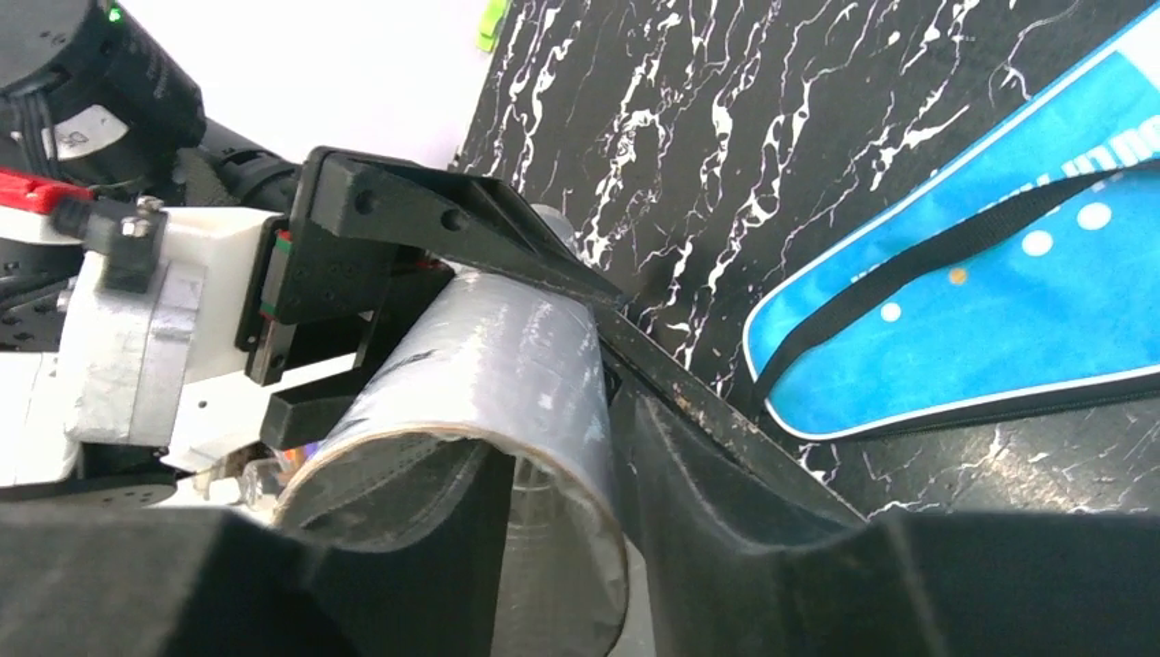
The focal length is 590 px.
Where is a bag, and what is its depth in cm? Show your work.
Pixel: (952, 322)
Endpoints: (932, 176), (1099, 402)
Apparent size = √((1099 - 932)² + (402 - 176)²) = 281 px
Real size ≈ 13.9 cm
Depth = focal length × real size / apparent size = 590 × 13.9 / 281 = 29.2 cm
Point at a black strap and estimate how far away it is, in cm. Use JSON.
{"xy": [992, 226], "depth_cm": 30.1}
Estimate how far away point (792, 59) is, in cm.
40.2
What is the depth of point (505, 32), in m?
0.63
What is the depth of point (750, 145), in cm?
42.5
